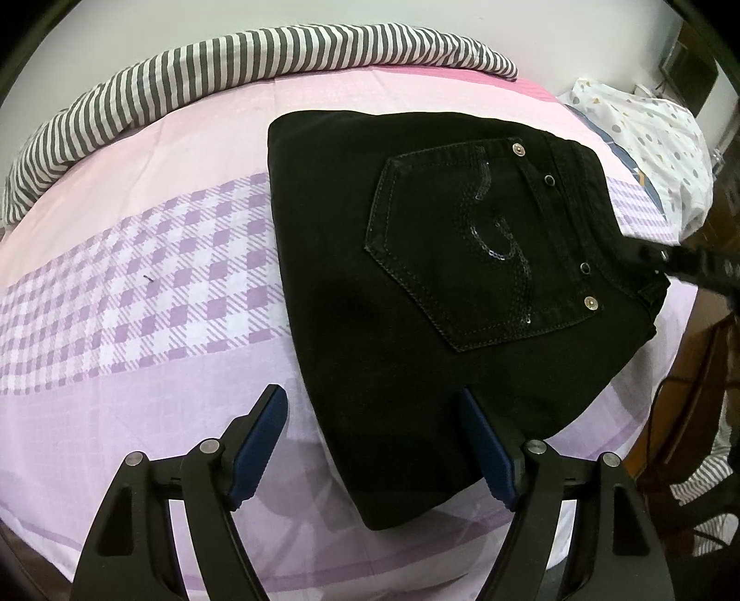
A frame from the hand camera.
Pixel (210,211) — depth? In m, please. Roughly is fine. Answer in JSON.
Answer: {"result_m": 0.17}
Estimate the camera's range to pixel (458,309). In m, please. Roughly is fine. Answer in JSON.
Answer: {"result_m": 0.12}
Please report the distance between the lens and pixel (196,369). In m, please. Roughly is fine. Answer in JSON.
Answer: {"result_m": 0.13}
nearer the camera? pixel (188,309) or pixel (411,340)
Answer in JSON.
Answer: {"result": "pixel (411,340)"}
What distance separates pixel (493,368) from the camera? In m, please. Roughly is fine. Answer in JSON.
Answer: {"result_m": 0.12}
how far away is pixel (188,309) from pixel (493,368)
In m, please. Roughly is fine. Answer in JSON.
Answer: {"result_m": 0.16}
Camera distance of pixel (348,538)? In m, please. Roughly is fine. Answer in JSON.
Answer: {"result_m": 0.10}
